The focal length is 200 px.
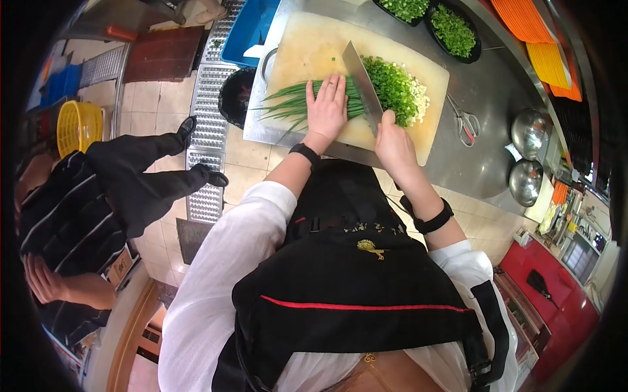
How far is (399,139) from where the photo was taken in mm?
305

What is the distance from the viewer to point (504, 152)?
0.521m

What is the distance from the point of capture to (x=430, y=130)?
0.456 m

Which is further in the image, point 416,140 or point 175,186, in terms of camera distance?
point 175,186

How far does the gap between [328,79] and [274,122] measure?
15.3cm

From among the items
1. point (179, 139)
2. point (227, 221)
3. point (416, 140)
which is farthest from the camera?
point (179, 139)

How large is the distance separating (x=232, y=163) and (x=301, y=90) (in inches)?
38.79

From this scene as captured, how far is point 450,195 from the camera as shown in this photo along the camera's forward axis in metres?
1.450

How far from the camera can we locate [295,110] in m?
0.404

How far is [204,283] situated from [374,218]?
0.271m

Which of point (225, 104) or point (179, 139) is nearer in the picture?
point (225, 104)

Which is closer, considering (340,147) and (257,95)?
(257,95)

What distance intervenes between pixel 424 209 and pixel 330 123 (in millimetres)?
244

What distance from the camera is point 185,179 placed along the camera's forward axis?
90.2 centimetres

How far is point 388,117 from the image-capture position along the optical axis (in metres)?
0.314

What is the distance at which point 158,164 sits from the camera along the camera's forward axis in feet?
3.598

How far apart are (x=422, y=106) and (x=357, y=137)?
7.48 inches

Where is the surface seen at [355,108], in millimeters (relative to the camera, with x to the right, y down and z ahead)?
(81, -193, 408)

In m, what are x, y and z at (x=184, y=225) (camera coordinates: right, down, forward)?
(-1.064, 0.237, 1.310)

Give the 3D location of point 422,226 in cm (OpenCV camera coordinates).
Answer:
(18.4, 5.5, 31.9)

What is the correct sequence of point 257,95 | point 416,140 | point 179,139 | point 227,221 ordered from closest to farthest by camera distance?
point 227,221 → point 257,95 → point 416,140 → point 179,139

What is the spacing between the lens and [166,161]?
1.103 meters

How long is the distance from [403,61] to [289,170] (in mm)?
382
